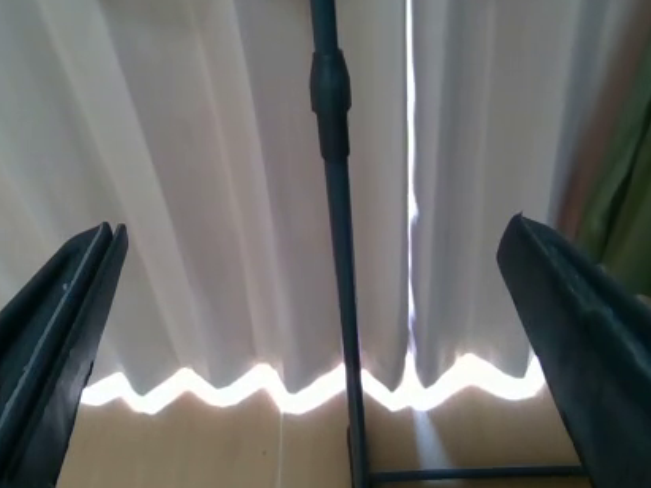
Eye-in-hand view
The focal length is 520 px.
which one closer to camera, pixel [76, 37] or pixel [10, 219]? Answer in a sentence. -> In the comparison between pixel [76, 37] and pixel [10, 219], the closer to the camera is pixel [76, 37].
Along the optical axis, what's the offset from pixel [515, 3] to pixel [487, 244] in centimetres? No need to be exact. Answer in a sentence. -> Relative to pixel [515, 3], pixel [487, 244] is further back by 25cm.
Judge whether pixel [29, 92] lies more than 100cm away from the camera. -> no
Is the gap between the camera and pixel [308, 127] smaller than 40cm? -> no
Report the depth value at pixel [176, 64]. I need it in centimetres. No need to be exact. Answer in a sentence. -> The camera is separated from pixel [176, 64] by 72cm.
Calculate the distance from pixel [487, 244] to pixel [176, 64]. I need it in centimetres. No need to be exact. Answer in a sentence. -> A straight line from pixel [487, 244] to pixel [176, 64] would be 60cm long.
